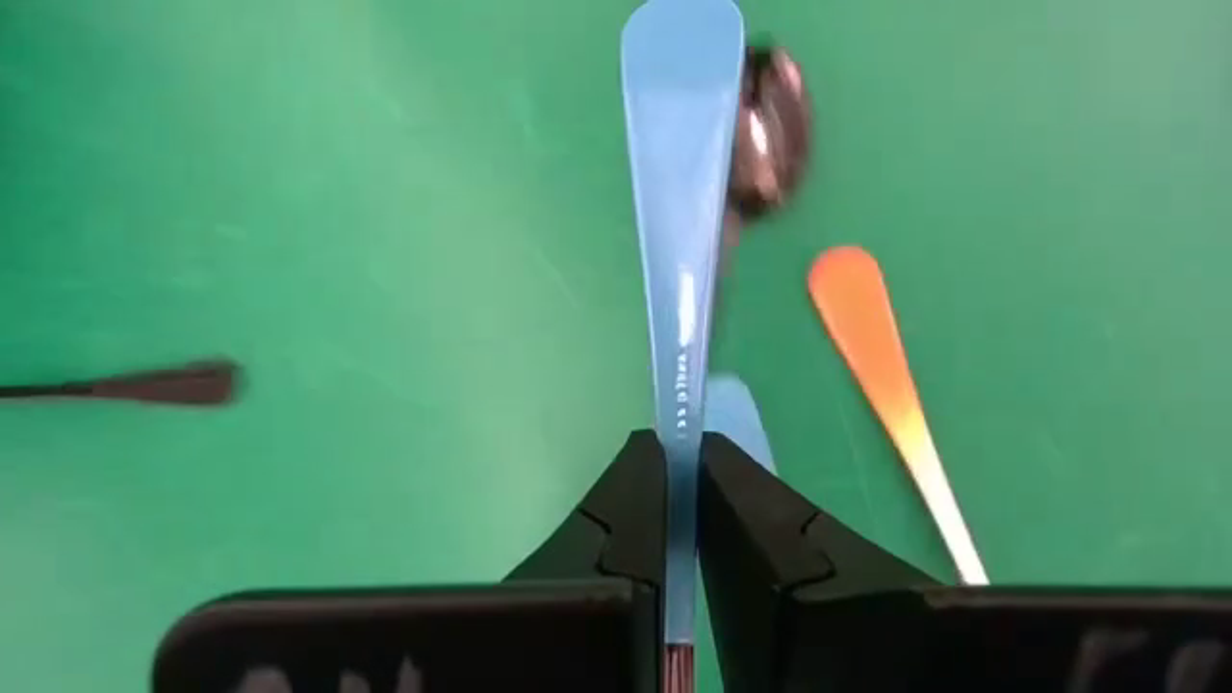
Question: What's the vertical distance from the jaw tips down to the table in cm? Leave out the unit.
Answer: 8.1

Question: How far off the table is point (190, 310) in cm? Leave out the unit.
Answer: 0.0

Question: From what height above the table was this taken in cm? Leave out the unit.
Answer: 19.3

